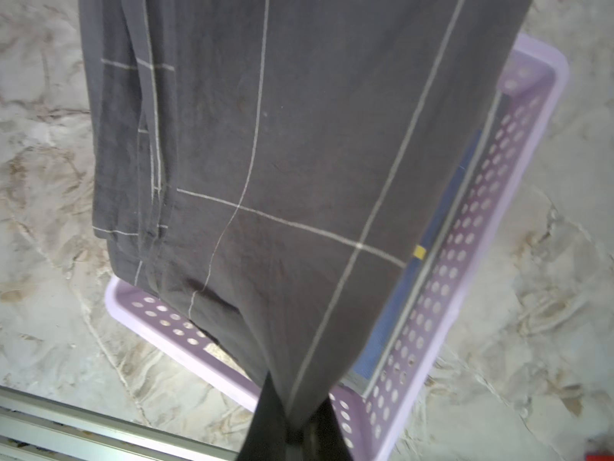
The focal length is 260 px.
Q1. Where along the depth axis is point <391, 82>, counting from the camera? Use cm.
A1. About 6.7 cm

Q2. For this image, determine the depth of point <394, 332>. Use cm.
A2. About 23.5 cm

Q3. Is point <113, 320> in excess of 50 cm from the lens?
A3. No

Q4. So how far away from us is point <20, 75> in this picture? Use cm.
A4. About 32.1 cm

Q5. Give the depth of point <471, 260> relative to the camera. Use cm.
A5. About 19.8 cm

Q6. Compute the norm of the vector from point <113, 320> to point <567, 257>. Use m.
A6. About 0.497 m

